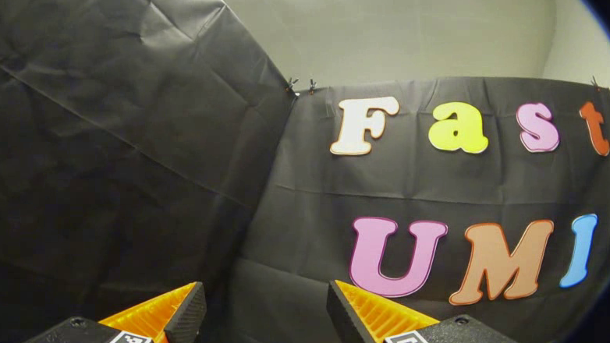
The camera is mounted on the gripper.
Operator: Figure out the depth difference between the spot at pixel 342,195 and the closer spot at pixel 110,187
[A] 259 millimetres
[B] 449 millimetres
Robot: [B] 449 millimetres
Operator: I'd like the distance from the camera to the spot at pixel 202,224.
[A] 337 millimetres
[B] 1395 millimetres
[C] 685 millimetres
Robot: [C] 685 millimetres
Operator: What depth would a depth sensor at the camera report for the spot at pixel 108,202?
[A] 407 millimetres
[B] 186 millimetres
Robot: [A] 407 millimetres
Operator: Which of the spot at pixel 384,310 or the spot at pixel 389,18 is the shorter distance from the camera?
[A] the spot at pixel 389,18
[B] the spot at pixel 384,310
Robot: [B] the spot at pixel 384,310
Operator: depth of the spot at pixel 467,80
[A] 410 millimetres
[B] 825 millimetres
Robot: [B] 825 millimetres
Operator: What distance is there between the spot at pixel 202,224 and the spot at pixel 110,187?
[A] 326 millimetres
[B] 157 millimetres
Robot: [A] 326 millimetres
Operator: From the spot at pixel 108,202, how far is the spot at pixel 384,310?
[A] 1109 millimetres
[B] 555 millimetres
Robot: [B] 555 millimetres
